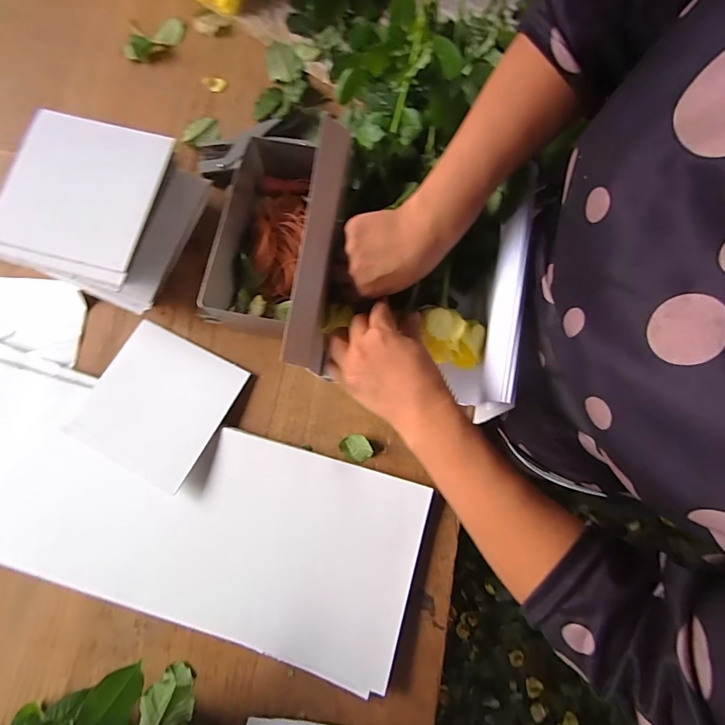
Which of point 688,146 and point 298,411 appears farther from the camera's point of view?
point 298,411

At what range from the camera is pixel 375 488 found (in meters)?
0.450

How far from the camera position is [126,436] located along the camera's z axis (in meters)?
0.467

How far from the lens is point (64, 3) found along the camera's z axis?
614 millimetres

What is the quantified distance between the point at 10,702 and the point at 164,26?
2.854 ft

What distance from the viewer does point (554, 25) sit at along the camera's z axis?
0.849 ft

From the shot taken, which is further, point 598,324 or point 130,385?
point 130,385

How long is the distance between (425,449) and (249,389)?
0.888ft

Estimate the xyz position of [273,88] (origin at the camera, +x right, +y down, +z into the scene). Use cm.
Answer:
(-12.4, -38.1, 56.0)

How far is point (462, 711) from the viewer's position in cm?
109.5

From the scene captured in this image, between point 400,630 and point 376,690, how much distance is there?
0.196 ft

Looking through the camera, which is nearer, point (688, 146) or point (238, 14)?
point (688, 146)

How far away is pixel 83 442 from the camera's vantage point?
46.4 centimetres

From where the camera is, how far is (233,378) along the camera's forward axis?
1.590ft

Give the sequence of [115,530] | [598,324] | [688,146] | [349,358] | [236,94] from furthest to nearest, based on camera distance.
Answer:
[236,94]
[115,530]
[349,358]
[598,324]
[688,146]

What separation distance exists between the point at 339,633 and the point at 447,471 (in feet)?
0.901

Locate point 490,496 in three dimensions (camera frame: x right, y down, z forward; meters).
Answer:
(0.083, 0.087, 0.262)

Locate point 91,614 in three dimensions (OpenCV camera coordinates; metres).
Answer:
(-0.301, 0.279, 0.447)

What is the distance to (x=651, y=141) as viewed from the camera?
0.662 feet

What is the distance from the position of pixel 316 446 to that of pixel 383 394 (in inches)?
7.87

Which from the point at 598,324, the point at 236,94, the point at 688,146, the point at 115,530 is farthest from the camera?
the point at 236,94

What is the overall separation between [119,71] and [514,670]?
5.353ft

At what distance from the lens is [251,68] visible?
1.858 feet
